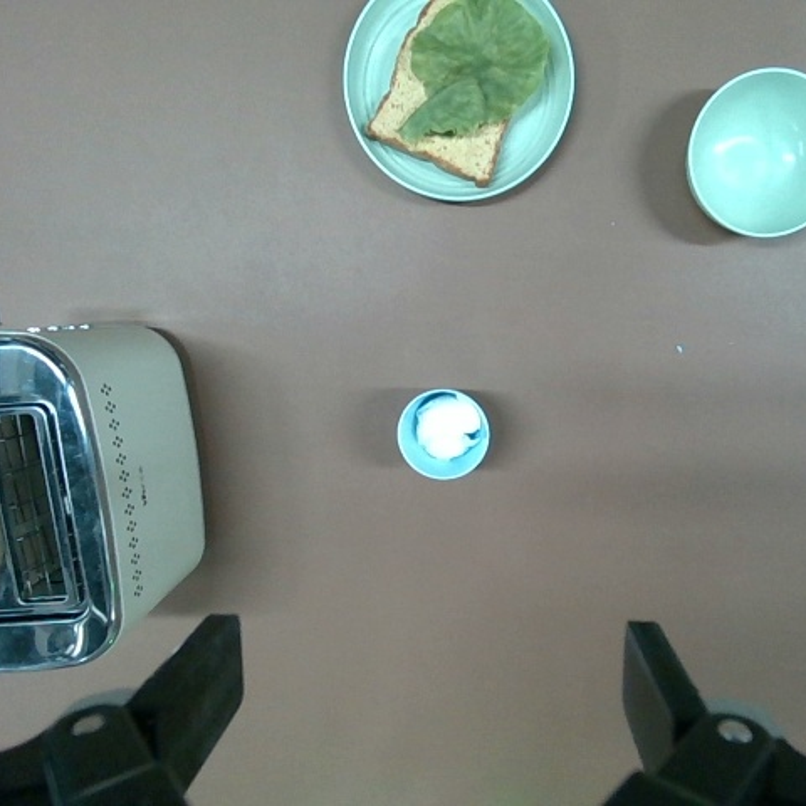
Suppose the gripper doesn't move. Would the pale blue cup at 434,469 need to move left to come in line with it? Answer yes or no.
Answer: No
Would the toaster at 69,415 need to be nudged right or left to be horizontally centred in the image?
Answer: Right
